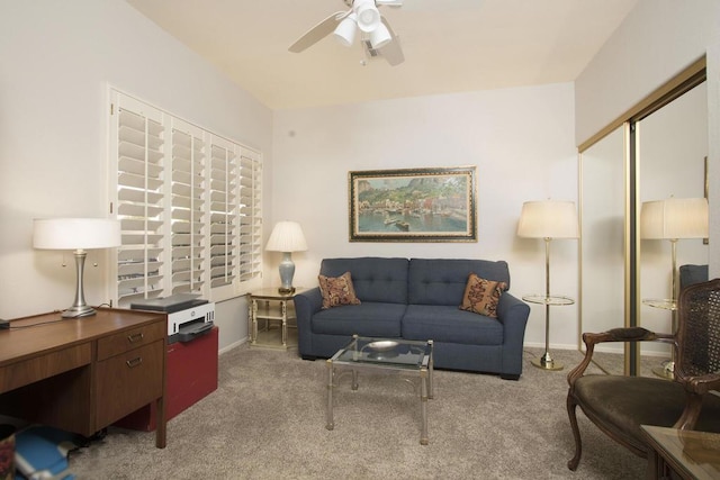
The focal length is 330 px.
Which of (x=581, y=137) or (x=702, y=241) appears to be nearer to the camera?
(x=702, y=241)

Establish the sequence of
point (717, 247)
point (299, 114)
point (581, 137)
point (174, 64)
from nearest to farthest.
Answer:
point (717, 247)
point (174, 64)
point (581, 137)
point (299, 114)

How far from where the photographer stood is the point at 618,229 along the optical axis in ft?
8.84

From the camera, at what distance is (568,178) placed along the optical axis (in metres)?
3.42

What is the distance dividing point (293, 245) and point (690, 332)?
3.01m

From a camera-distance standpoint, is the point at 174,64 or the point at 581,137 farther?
the point at 581,137

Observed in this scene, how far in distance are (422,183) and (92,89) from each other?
2902 millimetres

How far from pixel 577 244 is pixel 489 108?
1.69 meters

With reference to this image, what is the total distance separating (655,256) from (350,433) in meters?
2.26

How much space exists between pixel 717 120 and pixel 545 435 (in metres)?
1.82

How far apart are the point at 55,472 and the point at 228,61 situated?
3098mm

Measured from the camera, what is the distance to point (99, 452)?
175 centimetres

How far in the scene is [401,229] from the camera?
12.5 ft

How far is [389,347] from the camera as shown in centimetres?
229

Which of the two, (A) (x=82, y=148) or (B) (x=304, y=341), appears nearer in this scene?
(A) (x=82, y=148)

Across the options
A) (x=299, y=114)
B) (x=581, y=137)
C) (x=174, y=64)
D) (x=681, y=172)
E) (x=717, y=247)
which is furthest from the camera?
(x=299, y=114)

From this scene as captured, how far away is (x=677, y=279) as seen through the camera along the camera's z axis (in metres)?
2.00

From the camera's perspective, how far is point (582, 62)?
302 cm

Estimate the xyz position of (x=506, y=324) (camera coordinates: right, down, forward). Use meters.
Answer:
(1.18, 0.68, 2.68)

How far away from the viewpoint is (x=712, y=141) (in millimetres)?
1595

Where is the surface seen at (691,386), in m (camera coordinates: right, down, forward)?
(1.15, 0.51, 1.16)

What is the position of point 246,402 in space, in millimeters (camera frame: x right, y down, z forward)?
(-772, 1114, 2277)

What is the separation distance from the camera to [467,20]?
7.89 ft
